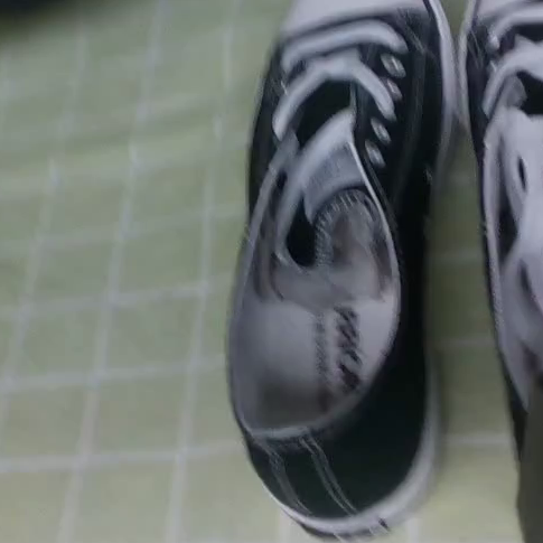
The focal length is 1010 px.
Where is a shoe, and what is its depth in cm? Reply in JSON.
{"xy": [329, 355], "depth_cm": 39.1}
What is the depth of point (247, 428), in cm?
32.4
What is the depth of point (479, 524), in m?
0.36
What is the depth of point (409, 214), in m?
0.36
